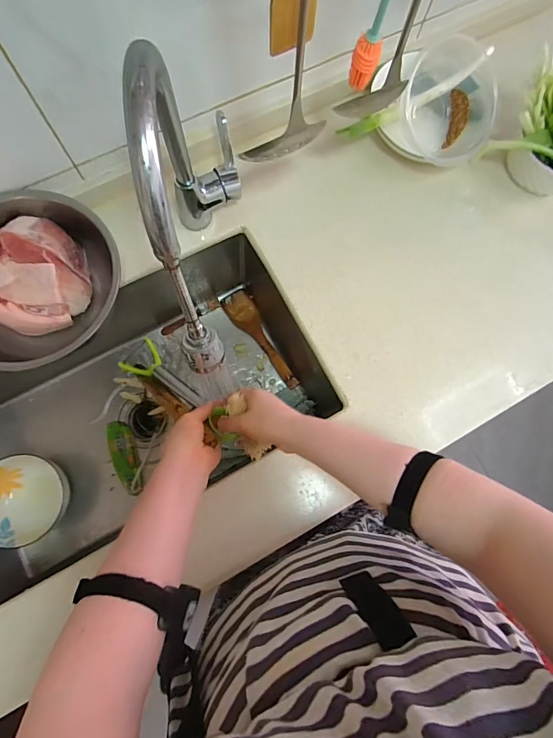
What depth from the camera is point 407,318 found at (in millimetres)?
627

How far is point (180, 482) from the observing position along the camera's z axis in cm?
44.8

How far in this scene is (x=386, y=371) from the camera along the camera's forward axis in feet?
2.02

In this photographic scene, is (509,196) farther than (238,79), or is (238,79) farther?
(509,196)

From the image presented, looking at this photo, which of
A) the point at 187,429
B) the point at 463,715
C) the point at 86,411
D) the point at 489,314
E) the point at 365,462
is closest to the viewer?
the point at 463,715

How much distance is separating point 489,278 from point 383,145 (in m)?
0.28

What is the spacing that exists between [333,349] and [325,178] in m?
0.29

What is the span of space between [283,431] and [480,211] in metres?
0.51

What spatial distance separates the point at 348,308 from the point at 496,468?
1.31 meters

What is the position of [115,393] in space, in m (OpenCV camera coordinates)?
(-0.327, 0.049, 0.817)

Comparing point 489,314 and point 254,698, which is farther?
point 489,314

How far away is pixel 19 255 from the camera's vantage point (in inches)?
21.45

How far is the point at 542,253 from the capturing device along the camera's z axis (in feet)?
2.20

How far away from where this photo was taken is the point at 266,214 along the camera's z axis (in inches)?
25.56

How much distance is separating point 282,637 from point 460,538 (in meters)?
0.18

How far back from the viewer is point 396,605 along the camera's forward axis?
1.154 ft

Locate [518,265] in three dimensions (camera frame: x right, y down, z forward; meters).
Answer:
(0.398, -0.171, 0.660)

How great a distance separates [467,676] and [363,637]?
108 millimetres

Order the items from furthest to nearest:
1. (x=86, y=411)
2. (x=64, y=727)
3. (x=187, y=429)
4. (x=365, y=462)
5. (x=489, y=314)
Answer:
(x=86, y=411)
(x=489, y=314)
(x=187, y=429)
(x=365, y=462)
(x=64, y=727)

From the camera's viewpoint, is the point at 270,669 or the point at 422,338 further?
the point at 422,338

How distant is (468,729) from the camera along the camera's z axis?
20.6 centimetres

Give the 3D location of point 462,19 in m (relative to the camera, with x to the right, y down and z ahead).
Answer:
(0.320, -0.602, 0.690)

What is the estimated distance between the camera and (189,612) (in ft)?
1.38
